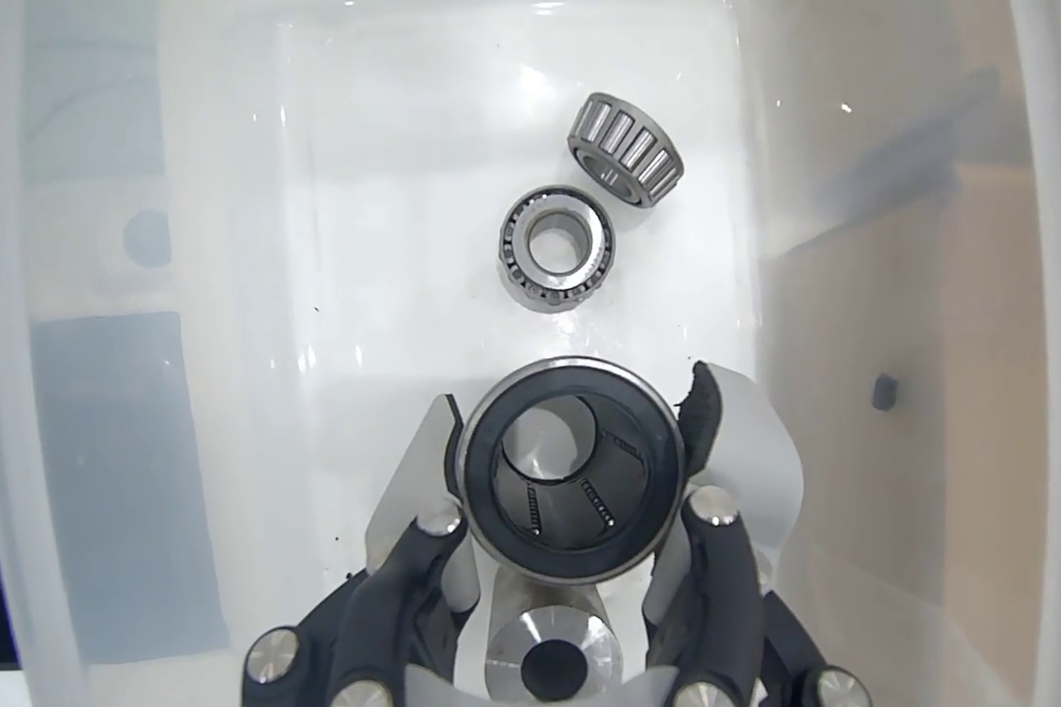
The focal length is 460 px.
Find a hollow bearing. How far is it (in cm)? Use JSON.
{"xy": [618, 144], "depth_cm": 12.8}
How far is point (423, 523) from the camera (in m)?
0.086
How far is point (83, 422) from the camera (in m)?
0.150
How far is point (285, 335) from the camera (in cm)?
15.4
